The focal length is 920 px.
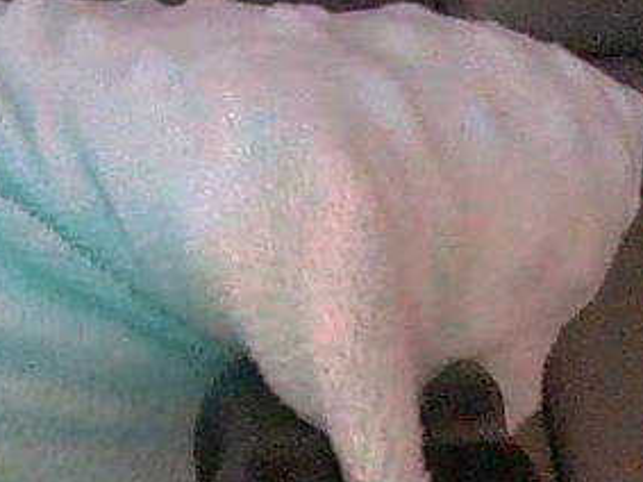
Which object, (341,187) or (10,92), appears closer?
(341,187)

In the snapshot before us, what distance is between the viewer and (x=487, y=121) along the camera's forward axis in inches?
4.76

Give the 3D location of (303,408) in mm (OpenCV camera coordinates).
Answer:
(-2, 14, 75)

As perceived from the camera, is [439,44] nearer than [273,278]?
No

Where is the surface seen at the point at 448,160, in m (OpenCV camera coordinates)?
(0.015, -0.009, 0.108)

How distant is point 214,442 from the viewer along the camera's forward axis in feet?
0.25

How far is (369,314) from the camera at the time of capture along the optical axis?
0.251 feet

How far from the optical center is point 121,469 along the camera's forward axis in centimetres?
10.3

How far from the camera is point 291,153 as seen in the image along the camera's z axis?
0.09m

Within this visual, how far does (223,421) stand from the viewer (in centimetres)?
7.7

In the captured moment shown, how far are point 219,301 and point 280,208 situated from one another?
0.45 inches

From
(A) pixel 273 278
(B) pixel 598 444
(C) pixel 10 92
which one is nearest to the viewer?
(A) pixel 273 278

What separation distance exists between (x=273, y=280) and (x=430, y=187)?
0.085 ft

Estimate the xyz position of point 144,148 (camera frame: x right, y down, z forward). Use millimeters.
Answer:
(-20, -10, 102)

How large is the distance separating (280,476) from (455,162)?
0.05 meters

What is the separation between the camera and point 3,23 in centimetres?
13.1

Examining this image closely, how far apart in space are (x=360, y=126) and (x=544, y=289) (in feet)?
0.12

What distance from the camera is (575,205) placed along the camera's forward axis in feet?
0.42

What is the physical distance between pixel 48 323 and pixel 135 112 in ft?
0.09

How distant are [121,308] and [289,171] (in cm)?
3.2

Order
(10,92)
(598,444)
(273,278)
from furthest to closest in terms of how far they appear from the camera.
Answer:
(598,444)
(10,92)
(273,278)

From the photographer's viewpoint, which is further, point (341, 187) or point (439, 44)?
point (439, 44)

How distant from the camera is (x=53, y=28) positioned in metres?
0.13
